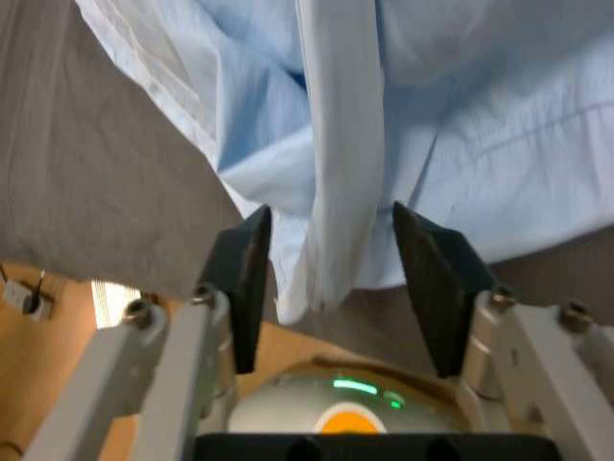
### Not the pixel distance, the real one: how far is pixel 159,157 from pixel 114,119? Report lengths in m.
Approx. 0.063 meters.

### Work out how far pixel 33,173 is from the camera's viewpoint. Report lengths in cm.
Approx. 33.1 centimeters.

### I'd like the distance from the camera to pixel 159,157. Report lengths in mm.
Approx. 273 millimeters.

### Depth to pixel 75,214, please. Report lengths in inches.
Approx. 12.1 inches.

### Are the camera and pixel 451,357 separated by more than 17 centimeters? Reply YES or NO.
NO.

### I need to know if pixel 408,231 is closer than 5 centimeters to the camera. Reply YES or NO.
NO.

